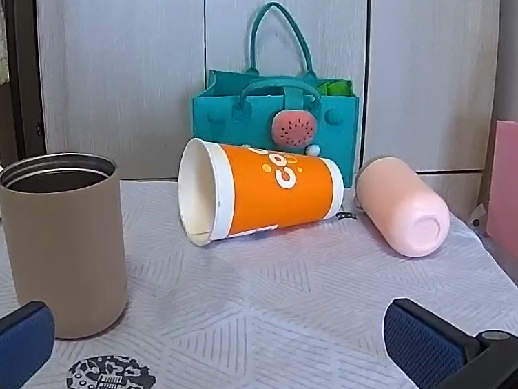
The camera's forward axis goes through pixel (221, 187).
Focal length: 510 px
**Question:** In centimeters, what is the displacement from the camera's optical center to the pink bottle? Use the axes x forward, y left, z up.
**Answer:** (39.3, -15.1, -2.0)

